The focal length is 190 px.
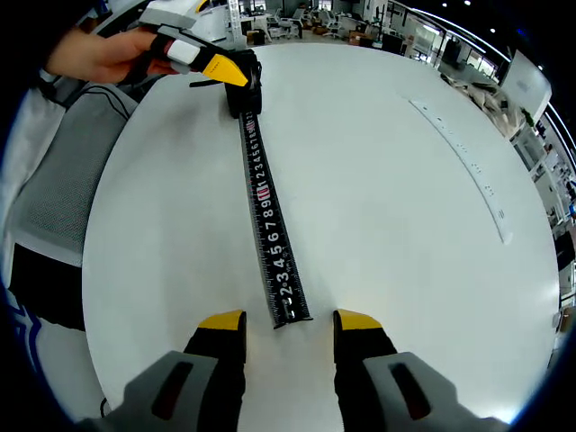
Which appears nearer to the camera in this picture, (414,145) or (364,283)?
(364,283)

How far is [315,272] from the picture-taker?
0.138m

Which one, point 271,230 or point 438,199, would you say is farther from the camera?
point 438,199

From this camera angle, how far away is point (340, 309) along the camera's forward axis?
0.414ft

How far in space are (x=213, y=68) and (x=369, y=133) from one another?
191 millimetres

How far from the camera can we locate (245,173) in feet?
0.574

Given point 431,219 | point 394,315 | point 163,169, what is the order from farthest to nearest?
point 163,169 > point 431,219 > point 394,315

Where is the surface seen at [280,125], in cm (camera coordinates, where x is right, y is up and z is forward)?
(-1.3, 11.5, 20.5)

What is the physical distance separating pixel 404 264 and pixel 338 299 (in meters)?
0.065

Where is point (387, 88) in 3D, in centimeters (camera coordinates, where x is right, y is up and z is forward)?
(18.6, 25.9, 26.6)

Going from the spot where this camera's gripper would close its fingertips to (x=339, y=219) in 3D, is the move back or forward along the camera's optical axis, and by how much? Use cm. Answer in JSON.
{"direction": "forward", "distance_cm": 3.0}

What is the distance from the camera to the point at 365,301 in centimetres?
12.8

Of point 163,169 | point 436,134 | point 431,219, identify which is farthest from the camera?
point 436,134

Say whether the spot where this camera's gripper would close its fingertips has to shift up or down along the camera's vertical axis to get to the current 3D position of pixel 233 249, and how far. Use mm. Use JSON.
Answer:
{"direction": "up", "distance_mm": 40}

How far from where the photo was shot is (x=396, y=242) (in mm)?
146

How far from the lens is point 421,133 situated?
0.686ft

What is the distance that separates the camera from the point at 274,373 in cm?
10.7

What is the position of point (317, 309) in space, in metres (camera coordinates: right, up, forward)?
(0.019, -0.063, 0.127)

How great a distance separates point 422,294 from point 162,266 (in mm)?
228

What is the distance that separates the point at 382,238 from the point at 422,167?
116mm

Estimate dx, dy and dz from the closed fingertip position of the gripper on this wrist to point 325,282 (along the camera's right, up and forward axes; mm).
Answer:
(21, 18, 9)

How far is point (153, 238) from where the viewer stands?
149mm

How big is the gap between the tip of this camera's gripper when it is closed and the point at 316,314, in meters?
0.015

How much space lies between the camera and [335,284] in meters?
0.134

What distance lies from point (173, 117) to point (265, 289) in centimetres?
30.0

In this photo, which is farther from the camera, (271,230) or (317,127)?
(317,127)

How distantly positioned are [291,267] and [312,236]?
0.036 m
